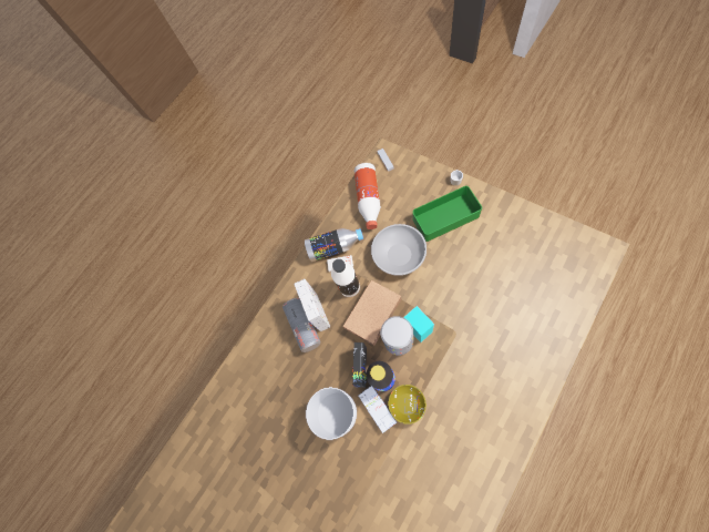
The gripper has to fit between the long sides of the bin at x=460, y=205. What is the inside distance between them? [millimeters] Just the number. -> 81
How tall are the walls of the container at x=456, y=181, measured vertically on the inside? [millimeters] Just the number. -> 23
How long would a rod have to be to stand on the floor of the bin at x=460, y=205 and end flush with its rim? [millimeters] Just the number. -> 43
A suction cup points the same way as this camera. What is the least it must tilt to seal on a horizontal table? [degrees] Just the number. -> 22
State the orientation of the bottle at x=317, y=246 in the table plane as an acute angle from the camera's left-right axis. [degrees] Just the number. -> 16
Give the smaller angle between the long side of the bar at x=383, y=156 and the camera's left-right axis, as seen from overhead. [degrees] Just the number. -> 67
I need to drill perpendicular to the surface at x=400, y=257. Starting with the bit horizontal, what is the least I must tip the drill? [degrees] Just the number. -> 90
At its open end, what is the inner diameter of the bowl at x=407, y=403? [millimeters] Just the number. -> 82
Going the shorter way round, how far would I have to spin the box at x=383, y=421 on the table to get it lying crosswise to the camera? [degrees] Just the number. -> 56
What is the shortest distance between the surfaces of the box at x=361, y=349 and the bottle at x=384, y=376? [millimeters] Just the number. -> 11
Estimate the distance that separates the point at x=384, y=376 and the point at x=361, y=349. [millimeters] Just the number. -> 105
